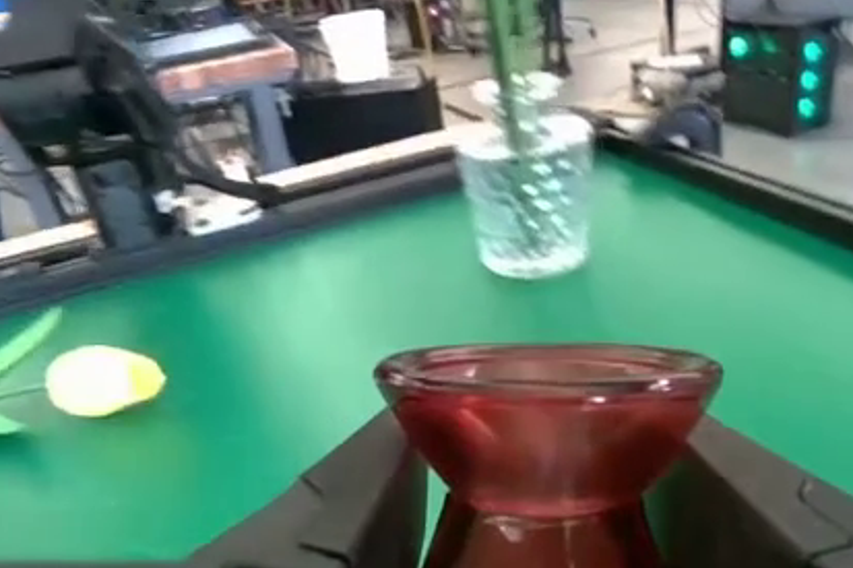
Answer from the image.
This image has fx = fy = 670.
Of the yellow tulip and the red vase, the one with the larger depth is the yellow tulip.
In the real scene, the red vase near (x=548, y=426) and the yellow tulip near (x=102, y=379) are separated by 29.5 centimeters, point to point.
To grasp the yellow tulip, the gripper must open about 3.2 centimeters.
